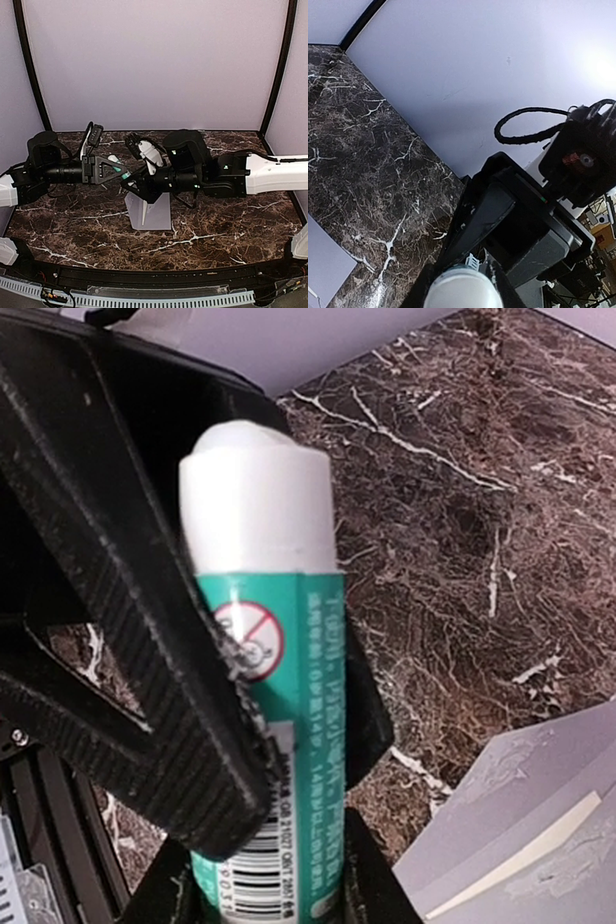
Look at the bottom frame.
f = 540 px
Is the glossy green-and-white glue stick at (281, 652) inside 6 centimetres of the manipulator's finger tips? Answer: Yes.
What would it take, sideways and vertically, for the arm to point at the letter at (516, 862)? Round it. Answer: Right 15 centimetres, down 19 centimetres.
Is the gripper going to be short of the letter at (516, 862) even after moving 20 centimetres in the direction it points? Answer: No.
